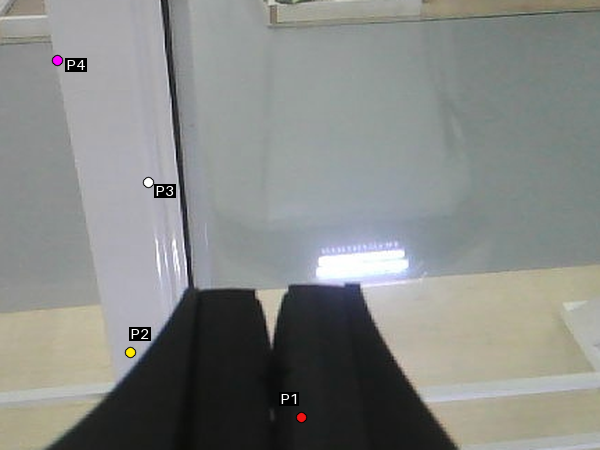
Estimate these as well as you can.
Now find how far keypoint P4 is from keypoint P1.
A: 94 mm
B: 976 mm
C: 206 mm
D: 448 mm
D: 448 mm
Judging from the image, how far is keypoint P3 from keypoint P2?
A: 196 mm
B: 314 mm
A: 196 mm
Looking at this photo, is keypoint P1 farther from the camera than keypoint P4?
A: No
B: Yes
A: No
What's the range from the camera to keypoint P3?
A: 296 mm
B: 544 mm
B: 544 mm
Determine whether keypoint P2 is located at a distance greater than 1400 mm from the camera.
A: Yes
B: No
B: No
